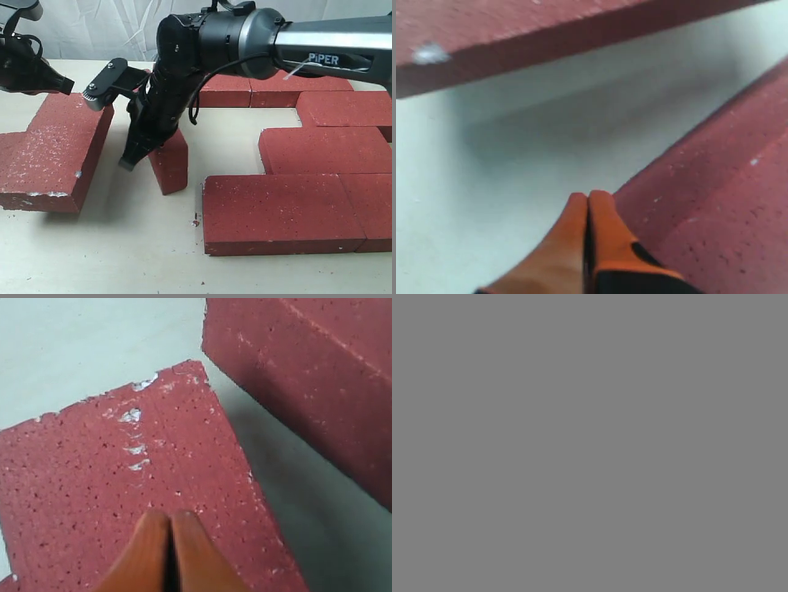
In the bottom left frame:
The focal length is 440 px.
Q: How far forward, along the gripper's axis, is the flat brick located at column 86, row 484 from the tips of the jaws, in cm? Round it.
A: ~9 centimeters
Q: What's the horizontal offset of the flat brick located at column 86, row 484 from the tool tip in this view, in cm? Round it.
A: Left: 4 centimeters
